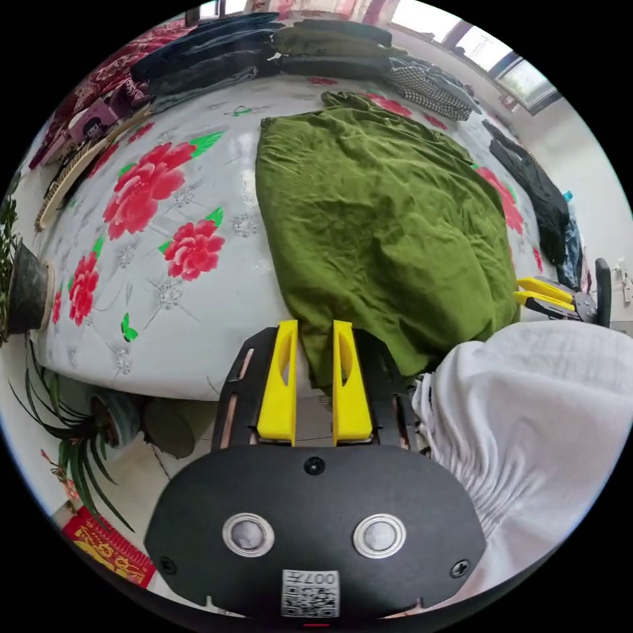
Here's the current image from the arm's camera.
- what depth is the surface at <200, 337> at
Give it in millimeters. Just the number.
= 179
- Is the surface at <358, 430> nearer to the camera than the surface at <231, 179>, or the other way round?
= surface at <358, 430>
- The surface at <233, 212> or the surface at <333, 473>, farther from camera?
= surface at <233, 212>
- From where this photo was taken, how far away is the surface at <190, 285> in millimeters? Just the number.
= 182
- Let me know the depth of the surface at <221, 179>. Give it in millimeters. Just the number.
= 195
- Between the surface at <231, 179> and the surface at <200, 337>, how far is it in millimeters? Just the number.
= 217
